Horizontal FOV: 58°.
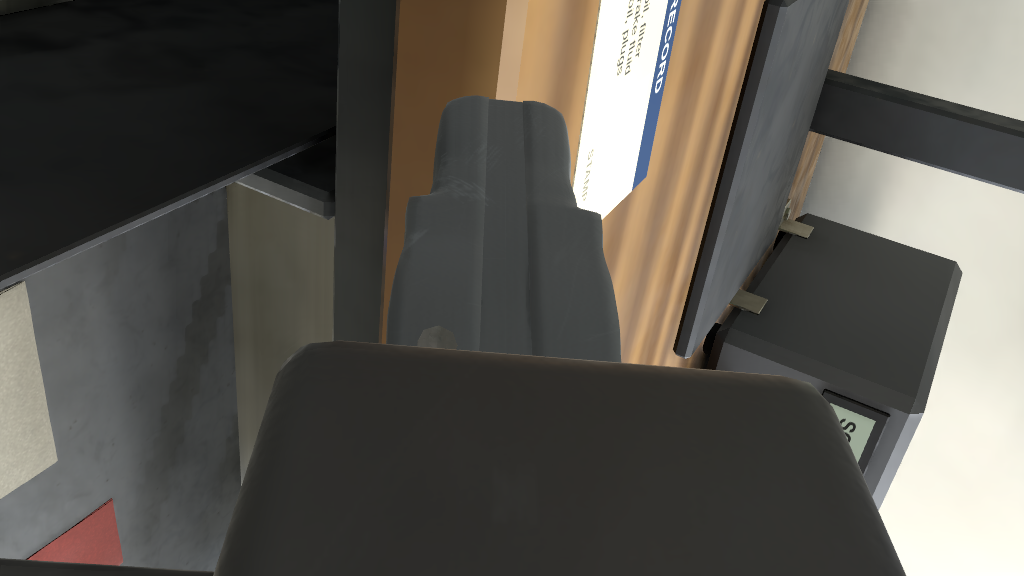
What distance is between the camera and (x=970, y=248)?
845mm

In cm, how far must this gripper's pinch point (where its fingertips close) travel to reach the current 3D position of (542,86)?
9.8

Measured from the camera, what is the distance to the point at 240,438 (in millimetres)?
1556

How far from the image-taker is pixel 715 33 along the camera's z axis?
1.308 ft

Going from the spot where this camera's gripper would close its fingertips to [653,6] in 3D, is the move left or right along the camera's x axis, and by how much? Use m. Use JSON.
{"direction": "right", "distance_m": 0.050}

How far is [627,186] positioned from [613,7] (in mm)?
93

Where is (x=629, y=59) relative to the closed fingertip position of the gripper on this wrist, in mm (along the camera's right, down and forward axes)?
(42, -51, 146)

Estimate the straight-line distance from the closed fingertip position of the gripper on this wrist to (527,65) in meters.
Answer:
0.086

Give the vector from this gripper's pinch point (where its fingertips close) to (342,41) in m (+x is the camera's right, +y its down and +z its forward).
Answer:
(-0.055, -0.057, 0.146)

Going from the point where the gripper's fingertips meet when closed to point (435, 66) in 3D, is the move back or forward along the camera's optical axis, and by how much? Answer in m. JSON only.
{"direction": "forward", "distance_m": 0.084}

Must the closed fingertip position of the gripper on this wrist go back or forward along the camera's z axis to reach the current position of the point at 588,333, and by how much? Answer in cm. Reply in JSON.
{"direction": "back", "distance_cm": 6.0}

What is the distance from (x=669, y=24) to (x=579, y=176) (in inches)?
2.88

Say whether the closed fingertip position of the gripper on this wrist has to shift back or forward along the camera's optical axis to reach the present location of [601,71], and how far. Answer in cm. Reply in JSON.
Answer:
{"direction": "forward", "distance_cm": 12.7}

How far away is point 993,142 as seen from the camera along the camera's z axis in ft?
2.014

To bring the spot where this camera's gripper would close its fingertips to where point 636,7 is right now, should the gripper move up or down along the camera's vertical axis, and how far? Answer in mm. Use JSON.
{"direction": "up", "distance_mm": 65}

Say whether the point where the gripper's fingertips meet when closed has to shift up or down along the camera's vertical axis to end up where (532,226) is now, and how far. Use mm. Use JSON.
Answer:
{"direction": "down", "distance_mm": 18}

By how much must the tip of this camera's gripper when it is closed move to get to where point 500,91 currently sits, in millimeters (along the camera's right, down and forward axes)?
(-1, -26, 78)

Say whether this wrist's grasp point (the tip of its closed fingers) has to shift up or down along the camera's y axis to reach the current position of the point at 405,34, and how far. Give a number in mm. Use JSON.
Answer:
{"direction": "up", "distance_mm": 43}

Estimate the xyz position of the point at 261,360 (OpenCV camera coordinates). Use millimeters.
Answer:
(-389, 113, 1437)

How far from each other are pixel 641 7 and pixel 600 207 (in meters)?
0.073
